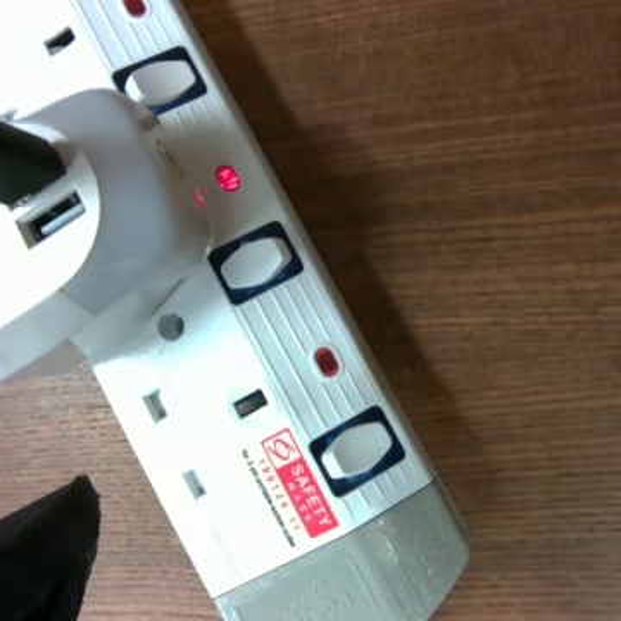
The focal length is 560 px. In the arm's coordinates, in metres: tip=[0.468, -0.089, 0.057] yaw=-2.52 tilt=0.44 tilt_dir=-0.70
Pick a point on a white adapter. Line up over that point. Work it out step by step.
White adapter: at (149, 269)
Where the gripper would land: (387, 450)
Offset right in the picture ≈ -0.048 m
Offset up in the picture ≈ 0.043 m
Picture right, in the arm's axes = (cos(yaw), sin(yaw)) = (cos(-2.52), sin(-2.52)) = (-0.813, -0.582)
Picture up, in the arm's axes = (-sin(yaw), cos(yaw)) = (0.582, -0.813)
Move = offset right × picture right + offset up × picture up = -0.048 × (-0.813, -0.582) + 0.043 × (0.582, -0.813) = (0.064, -0.007) m
New position = tip + move = (0.468, -0.089) + (0.064, -0.007) = (0.532, -0.096) m
Length of the move = √(0.064² + (-0.007)²) = 0.064 m
Already lined up (within 0.02 m)? 0.064 ≥ 0.02, so no
